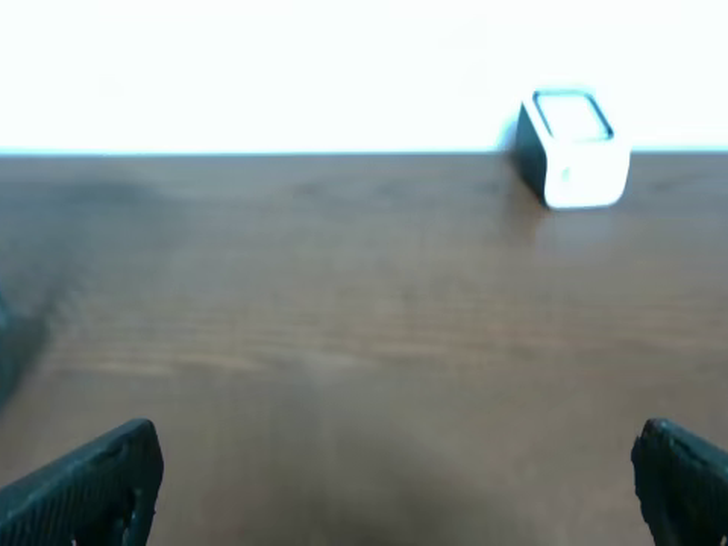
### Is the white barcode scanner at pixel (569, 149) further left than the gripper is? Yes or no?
No

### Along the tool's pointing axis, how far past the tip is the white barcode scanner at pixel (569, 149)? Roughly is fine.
Roughly 41 centimetres

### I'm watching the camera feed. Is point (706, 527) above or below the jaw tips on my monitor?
Below

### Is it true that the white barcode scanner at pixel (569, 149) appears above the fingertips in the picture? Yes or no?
Yes

